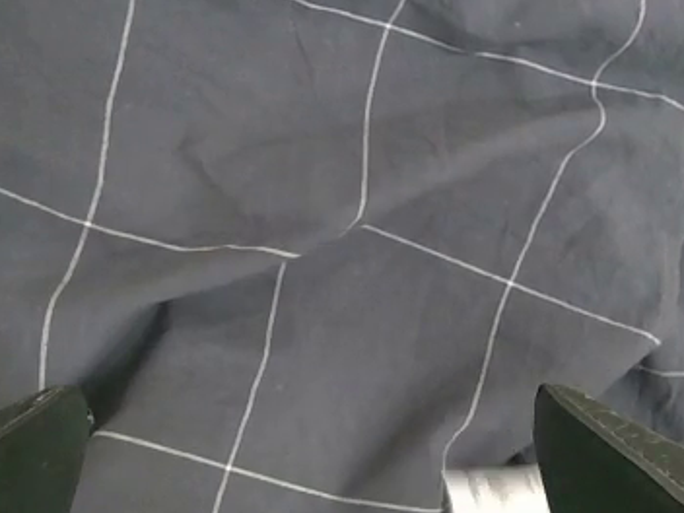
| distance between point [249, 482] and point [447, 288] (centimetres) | 10.6 |
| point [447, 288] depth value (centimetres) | 29.7 |
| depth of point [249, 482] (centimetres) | 26.2 |
